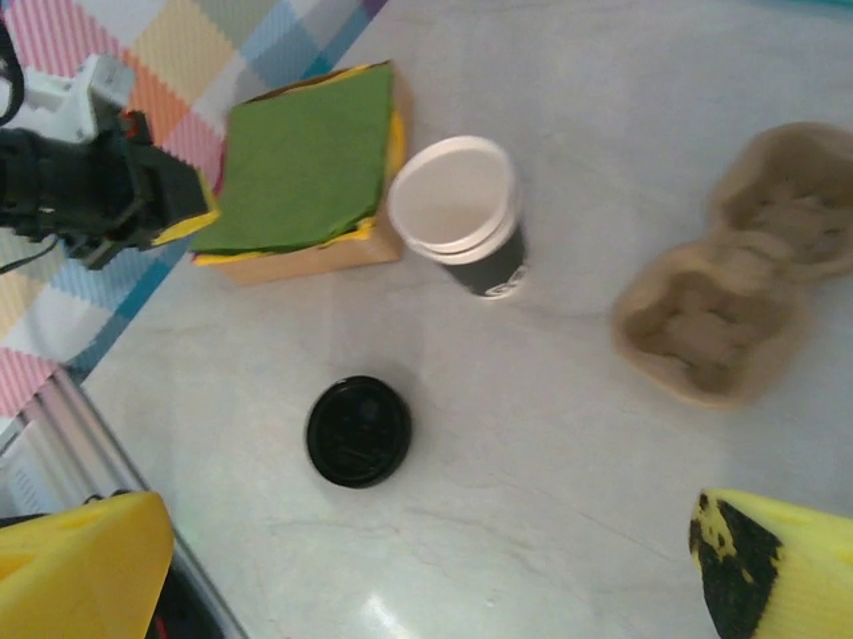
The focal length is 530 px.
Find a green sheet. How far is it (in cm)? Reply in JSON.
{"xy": [307, 152], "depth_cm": 53.0}
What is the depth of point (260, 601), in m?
0.440
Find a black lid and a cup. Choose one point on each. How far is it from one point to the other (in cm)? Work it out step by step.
Black lid: pixel (360, 422), depth ≈ 44.6 cm
Cup: pixel (455, 207), depth ≈ 38.2 cm
Offset across the image ≈ 18.6 cm
Depth offset = 44.6 − 38.2 = 6.4 cm
Total distance = √(offset across the image² + depth offset²) = √(18.6² + 6.4²) = 19.7 cm
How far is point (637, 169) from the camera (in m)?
0.448
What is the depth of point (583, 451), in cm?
38.6
